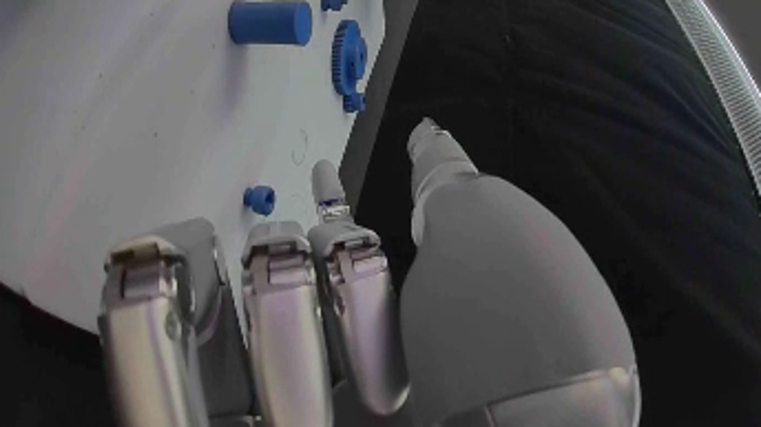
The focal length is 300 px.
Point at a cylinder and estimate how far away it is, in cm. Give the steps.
Position in the image: (268, 23)
Endpoints: (269, 1), (269, 45)
Size in pixels = 45 - 1 = 44 px
True size: about 1.6 cm
Distance = focal length * true size / size in pixels = 300 * 1.6 / 44 = 10.9 cm
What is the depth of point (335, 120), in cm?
29.1
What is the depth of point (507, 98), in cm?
95.2
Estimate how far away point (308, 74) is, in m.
0.21
